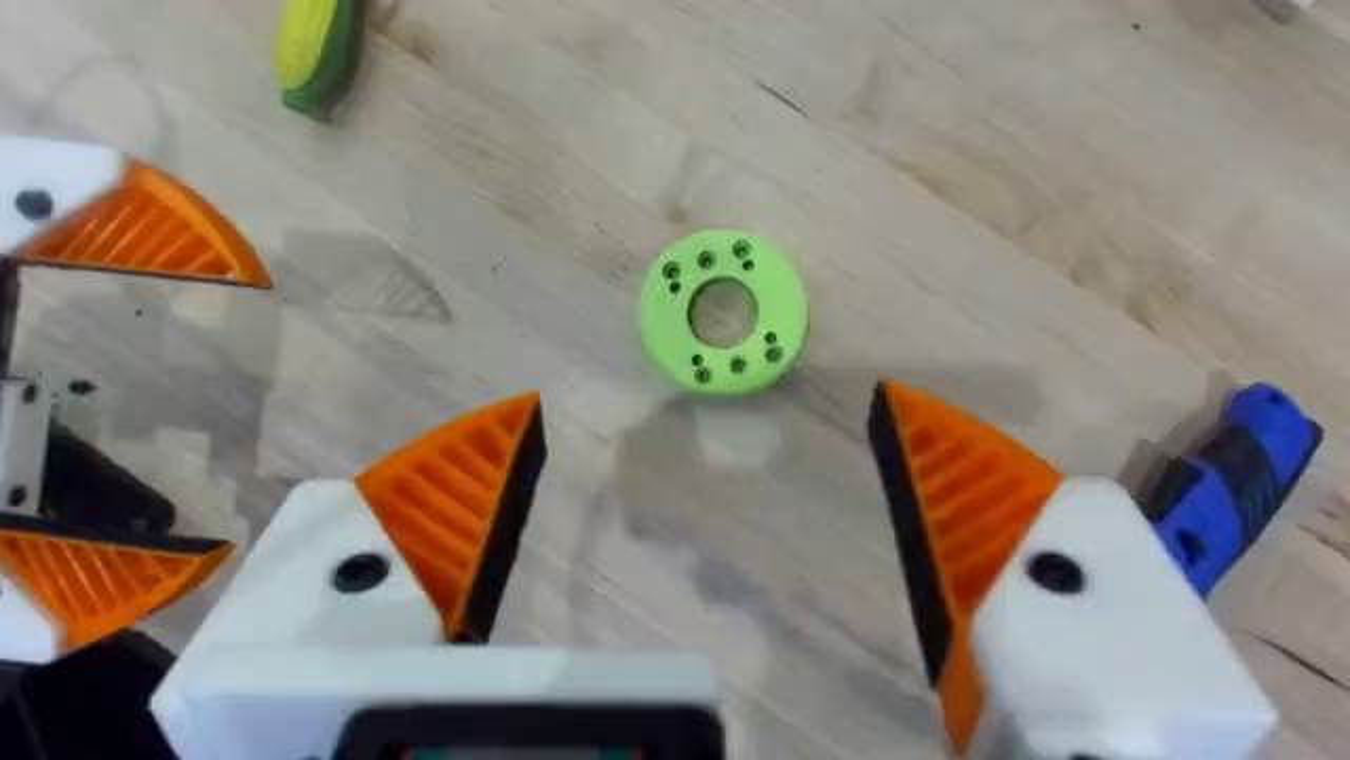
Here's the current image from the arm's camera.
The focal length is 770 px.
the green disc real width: 0.087 m
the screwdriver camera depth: 0.373 m
